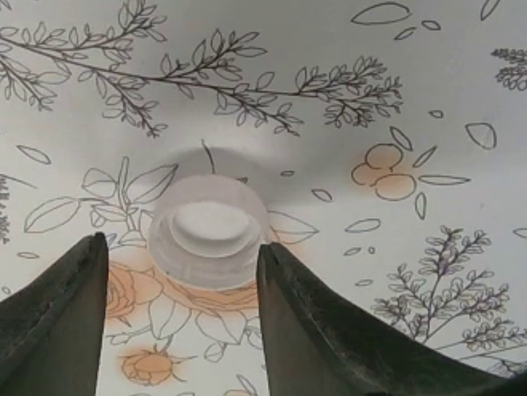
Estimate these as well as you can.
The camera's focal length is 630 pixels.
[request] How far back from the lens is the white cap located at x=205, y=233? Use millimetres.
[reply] 167 millimetres
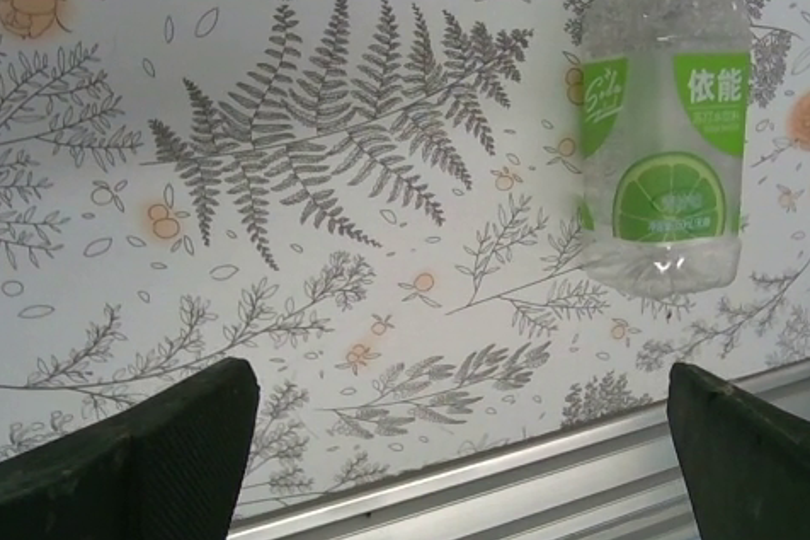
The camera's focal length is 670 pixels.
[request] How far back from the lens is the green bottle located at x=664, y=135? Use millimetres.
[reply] 254 millimetres
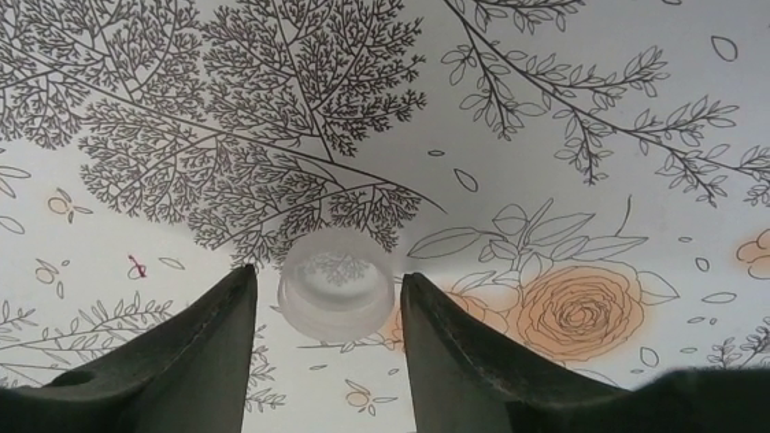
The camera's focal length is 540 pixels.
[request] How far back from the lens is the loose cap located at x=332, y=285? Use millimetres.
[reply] 154 millimetres
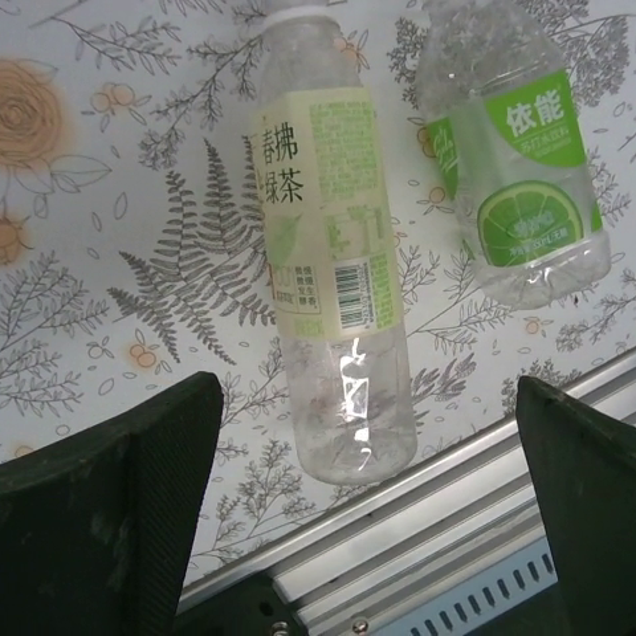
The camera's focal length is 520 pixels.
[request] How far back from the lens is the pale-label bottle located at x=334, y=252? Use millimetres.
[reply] 206 millimetres
